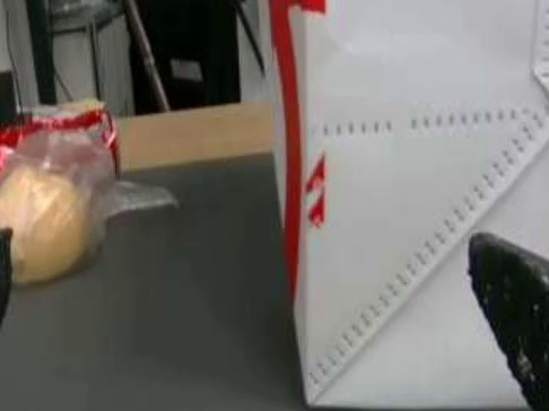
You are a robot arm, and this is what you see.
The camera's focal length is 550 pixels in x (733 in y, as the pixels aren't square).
- depth gap the spot at (58, 318) vs the bag at (506, 119) (centimetres): 11
- the spot at (232, 307) distance from viewpoint (centimetres): 34
- sensor-to-spot at (311, 317) distance (centimetres): 24
- distance between the spot at (232, 307) and the bag at (506, 119) (centimetres): 18
- the spot at (311, 317) / the spot at (489, 132) distance (centimetres): 9
